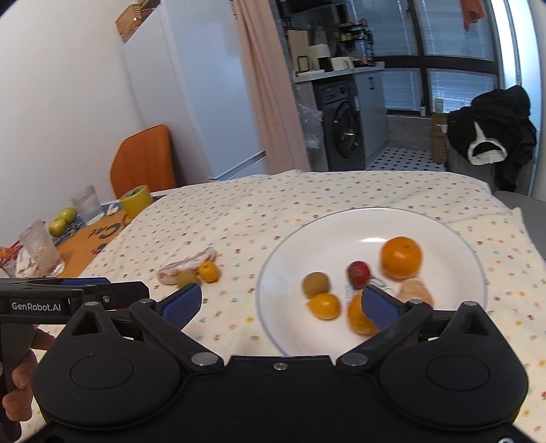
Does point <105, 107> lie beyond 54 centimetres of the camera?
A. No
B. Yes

B

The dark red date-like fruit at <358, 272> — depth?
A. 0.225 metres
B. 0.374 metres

A

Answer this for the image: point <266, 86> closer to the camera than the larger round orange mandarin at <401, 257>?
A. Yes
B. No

B

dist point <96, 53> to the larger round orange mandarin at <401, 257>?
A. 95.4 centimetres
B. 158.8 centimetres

B

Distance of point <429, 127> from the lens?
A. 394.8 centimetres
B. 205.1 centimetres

B

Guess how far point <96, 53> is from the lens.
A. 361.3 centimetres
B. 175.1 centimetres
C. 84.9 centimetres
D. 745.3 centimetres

C

